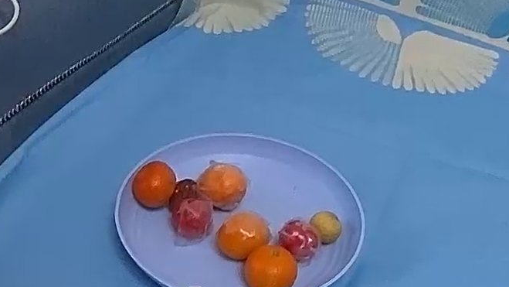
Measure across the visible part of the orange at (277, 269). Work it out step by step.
Real span ≈ 4.0 cm
Endpoints: (243, 265), (297, 272)
Span in the image = √((297 - 243)² + (272 - 265)²) = 54 px
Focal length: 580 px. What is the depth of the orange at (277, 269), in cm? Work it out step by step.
Depth = focal length × real span / span in the image = 580 × 4.0 / 54 = 43.0 cm
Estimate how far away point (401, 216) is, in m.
0.505
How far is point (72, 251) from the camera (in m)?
0.437
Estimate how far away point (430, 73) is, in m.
0.707
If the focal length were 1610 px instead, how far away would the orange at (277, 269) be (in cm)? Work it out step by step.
Depth = focal length × real span / span in the image = 1610 × 4.0 / 54 = 119.3 cm
